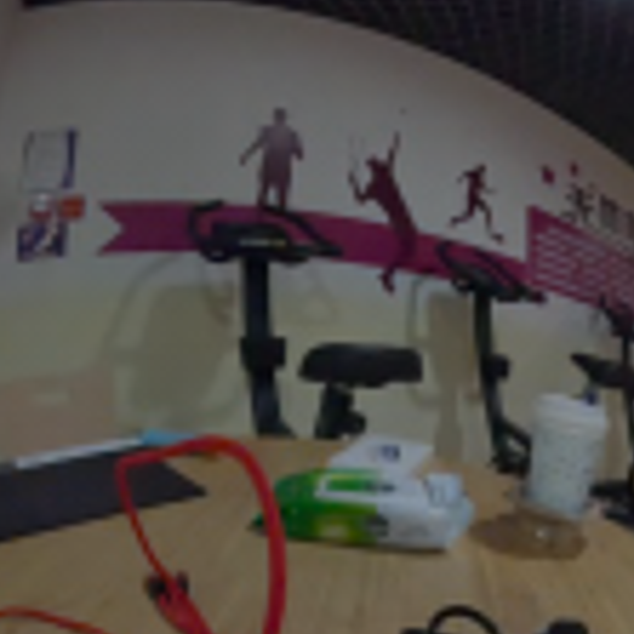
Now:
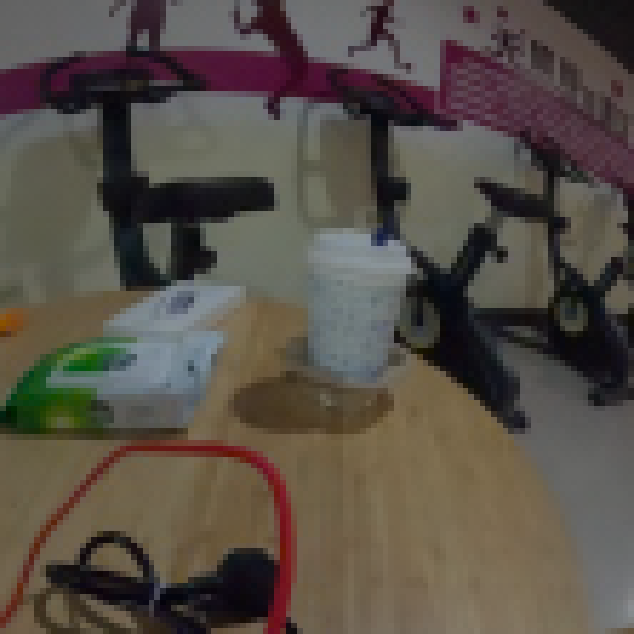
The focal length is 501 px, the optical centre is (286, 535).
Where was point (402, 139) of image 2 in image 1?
[499, 316]
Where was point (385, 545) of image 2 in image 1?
[626, 631]
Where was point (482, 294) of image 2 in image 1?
hidden
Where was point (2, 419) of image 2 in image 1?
[260, 524]
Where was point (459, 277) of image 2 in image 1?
hidden
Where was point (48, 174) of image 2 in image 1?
[183, 323]
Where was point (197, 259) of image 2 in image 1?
[347, 424]
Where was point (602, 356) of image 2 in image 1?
out of view
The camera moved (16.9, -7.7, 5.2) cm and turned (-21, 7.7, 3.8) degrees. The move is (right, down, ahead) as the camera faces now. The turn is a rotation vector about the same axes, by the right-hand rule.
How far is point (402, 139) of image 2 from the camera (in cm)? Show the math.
Match in image 1: (499, 316)
Lens distortion: too large to triangulate
Depth ≈ 176.6 cm
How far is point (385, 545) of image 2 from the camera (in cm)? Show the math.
Match in image 1: (626, 631)
Lens distortion: too large to triangulate
Depth ≈ 32.5 cm
